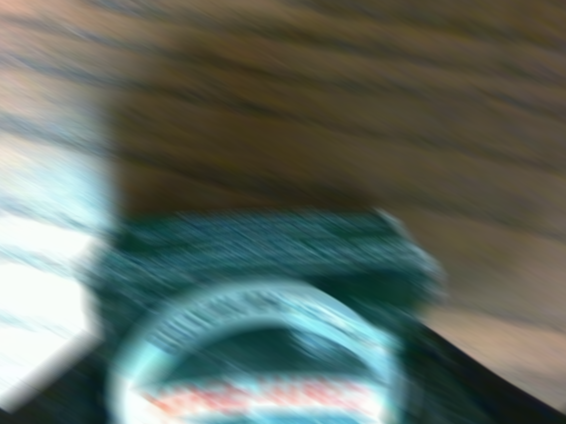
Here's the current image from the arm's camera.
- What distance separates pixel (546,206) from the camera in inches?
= 3.9
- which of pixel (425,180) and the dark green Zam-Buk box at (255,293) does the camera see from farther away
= pixel (425,180)
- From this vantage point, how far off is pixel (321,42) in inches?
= 3.1
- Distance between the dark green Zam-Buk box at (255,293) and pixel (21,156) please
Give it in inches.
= 2.3
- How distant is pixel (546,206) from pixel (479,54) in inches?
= 1.6
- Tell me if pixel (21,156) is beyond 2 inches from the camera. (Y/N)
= Y
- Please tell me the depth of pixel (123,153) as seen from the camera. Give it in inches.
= 3.1
